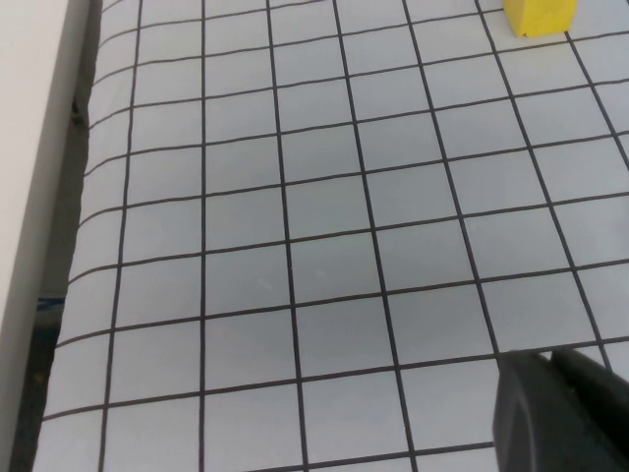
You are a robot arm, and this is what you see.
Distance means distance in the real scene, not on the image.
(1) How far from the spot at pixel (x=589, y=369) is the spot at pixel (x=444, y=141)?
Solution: Somewhere around 29.8 centimetres.
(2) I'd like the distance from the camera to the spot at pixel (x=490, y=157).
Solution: About 37.4 centimetres.
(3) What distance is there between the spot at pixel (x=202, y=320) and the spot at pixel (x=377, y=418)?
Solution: About 11.1 centimetres apart.
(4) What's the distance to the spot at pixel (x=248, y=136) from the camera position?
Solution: I'd say 40.8 centimetres.
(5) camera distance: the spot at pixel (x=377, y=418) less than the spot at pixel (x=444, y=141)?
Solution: Yes.
